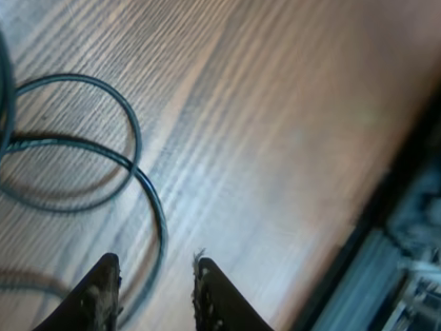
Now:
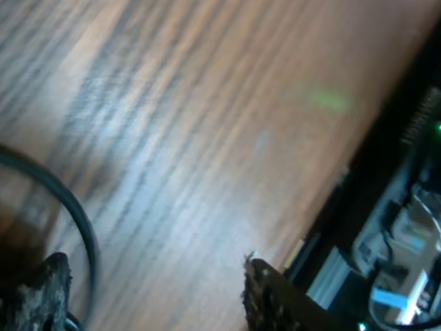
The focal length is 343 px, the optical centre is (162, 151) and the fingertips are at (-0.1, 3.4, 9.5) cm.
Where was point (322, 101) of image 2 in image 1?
[347, 114]
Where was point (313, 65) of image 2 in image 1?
[331, 88]
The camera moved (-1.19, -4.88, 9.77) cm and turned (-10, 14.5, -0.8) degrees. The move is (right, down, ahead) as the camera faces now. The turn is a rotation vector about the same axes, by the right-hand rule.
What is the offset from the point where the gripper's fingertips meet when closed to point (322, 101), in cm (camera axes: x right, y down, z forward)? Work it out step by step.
Match in image 1: (347, 114)
Lens distortion: small
Corrected for the turn = (347, 114) rotated by (10, -14.5, 0.8) degrees = (251, 60)
Parallax in x = 251 - 322 = -71 px
Pixels from centre = 251 - 162 = 89 px
Depth = (focal length * move right - pixels from centre * move ahead) / parallax = (343 * (-1.19) - 89 * 9.77) / (-71) = (-408.17 - 869.53) / (-71) = -1277.7 / (-71) = 18.0 cm
Right of the camera = (x - centre x) * depth / focal length = (322 - 162) * 18.0 / 343 = 8.4 cm
Down from the camera = (y - centre y) * depth / focal length = (101 - 151) * 18.0 / 343 = -2.6 cm
Offset = (right, down, depth) - fingertips = (8.4, -2.6, 18.0) - (-0.1, 3.4, 9.5) = (8.5, -6.0, 8.5) cm
Would the fingertips close on that exact spot? no
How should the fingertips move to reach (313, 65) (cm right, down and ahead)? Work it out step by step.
Match in image 1: (331, 88)
Lens distortion: small
Corrected for the turn = (331, 88) rotated by (10, -14.5, 0.8) degrees = (239, 33)
Parallax in x = 239 - 313 = -74 px
Pixels from centre = 239 - 162 = 77 px
Depth = (focal length * move right - pixels from centre * move ahead) / parallax = (343 * (-1.19) - 77 * 9.77) / (-74) = (-408.17 - 752.29) / (-74) = -1160.46 / (-74) = 15.7 cm
Right of the camera = (x - centre x) * depth / focal length = (313 - 162) * 15.7 / 343 = 6.9 cm
Down from the camera = (y - centre y) * depth / focal length = (65 - 151) * 15.7 / 343 = -3.9 cm
Offset = (right, down, depth) - fingertips = (6.9, -3.9, 15.7) - (-0.1, 3.4, 9.5) = (7.0, -7.3, 6.2) cm
Would the fingertips close on that exact spot? no
